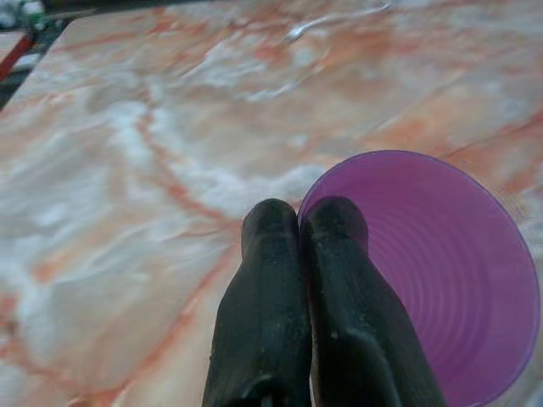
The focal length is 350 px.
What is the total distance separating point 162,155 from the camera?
0.34 metres

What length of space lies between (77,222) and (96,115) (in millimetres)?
167

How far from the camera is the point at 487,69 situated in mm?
395

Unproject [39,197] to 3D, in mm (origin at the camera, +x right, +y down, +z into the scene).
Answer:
(-214, -6, 310)

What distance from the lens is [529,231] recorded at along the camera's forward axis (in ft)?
0.81

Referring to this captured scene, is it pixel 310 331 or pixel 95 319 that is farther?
pixel 95 319

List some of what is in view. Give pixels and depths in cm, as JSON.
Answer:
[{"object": "cup", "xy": [441, 270], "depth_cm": 12.4}]

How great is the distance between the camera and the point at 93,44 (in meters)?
0.54

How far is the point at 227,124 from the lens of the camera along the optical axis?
0.36 metres

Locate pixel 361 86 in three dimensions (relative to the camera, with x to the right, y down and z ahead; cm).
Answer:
(10.0, -13.4, 39.0)

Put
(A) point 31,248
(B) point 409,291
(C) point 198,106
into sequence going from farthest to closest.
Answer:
(C) point 198,106 > (A) point 31,248 > (B) point 409,291

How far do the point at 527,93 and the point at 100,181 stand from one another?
439 mm

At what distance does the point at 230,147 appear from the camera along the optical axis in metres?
0.34

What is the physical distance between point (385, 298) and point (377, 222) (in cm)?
7.0

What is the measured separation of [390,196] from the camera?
0.13m

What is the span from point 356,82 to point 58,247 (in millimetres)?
343

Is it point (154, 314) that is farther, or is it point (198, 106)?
point (198, 106)

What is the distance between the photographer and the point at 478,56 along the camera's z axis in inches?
16.39
